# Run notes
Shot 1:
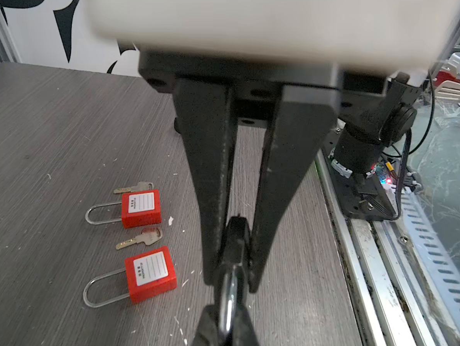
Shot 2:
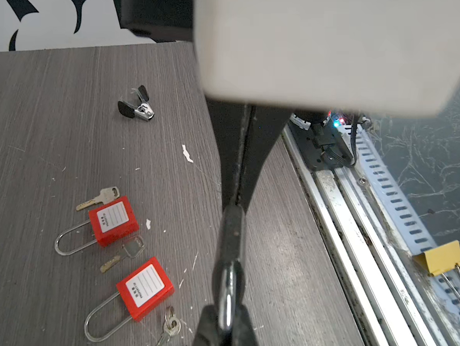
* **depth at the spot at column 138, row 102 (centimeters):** 41.3
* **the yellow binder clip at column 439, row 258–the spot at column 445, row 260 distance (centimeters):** 0.7
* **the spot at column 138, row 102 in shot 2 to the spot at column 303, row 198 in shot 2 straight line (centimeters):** 28.9
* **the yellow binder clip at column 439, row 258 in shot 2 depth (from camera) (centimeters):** 30.2
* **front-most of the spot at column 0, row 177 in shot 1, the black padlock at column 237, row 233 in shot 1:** black padlock at column 237, row 233 in shot 1
